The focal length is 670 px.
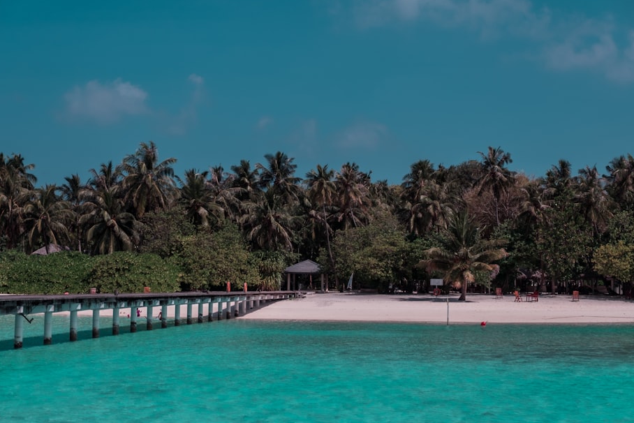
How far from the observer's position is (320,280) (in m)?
68.7

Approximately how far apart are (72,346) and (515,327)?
2158cm

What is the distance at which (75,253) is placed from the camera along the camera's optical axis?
50.7 m

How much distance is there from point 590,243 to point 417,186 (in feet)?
56.6

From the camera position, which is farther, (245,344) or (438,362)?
(245,344)

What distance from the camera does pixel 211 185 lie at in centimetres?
6729

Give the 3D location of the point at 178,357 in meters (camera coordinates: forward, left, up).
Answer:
(22.82, 4.76, -5.00)

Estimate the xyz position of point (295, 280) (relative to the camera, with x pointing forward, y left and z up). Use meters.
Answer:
(65.99, 2.18, -6.88)

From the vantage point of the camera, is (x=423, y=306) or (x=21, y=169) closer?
(x=423, y=306)

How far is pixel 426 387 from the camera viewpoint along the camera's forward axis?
17542 millimetres

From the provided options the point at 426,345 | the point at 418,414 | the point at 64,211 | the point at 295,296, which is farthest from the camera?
the point at 64,211

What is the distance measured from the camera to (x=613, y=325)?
117 feet

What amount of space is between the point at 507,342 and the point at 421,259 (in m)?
25.6

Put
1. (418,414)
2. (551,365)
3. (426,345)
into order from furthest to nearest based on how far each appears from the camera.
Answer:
1. (426,345)
2. (551,365)
3. (418,414)

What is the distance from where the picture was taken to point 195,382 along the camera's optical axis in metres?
18.0

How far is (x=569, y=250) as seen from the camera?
54.5 metres

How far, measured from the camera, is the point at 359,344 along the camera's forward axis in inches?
1046

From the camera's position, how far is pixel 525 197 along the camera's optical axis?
62909mm

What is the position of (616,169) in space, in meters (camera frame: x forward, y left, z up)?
(66.85, -29.83, 4.21)

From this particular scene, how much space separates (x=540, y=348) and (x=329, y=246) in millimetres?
37463

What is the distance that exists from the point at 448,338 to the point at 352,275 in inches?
1168

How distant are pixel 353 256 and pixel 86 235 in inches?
933
